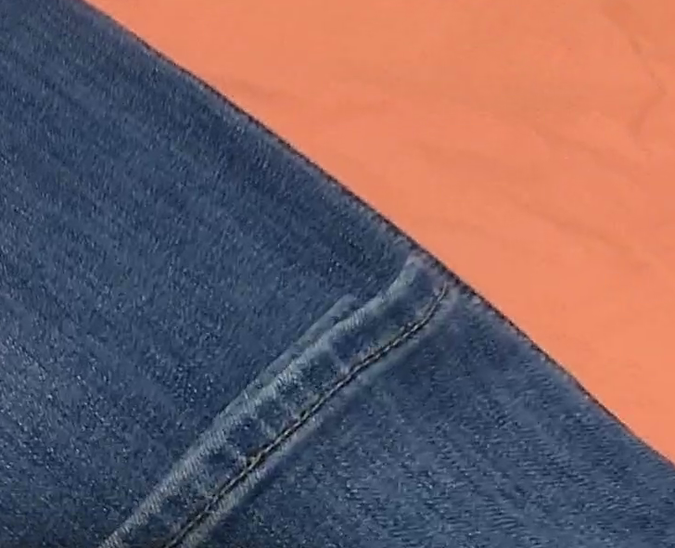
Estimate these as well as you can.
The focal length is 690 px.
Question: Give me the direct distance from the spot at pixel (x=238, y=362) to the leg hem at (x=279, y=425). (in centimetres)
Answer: around 1.8 cm

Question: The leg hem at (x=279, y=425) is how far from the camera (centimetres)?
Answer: around 15.3 cm

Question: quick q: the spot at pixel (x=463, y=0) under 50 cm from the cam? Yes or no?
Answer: yes

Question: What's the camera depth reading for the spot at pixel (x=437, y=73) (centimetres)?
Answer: around 27.7 cm

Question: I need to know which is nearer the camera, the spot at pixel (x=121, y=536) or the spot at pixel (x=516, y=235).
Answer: the spot at pixel (x=121, y=536)

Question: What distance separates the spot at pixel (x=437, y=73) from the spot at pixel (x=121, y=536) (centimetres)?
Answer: around 21.9 cm

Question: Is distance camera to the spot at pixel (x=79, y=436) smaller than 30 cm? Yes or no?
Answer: yes

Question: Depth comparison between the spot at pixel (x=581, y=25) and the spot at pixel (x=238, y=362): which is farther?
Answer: the spot at pixel (x=581, y=25)

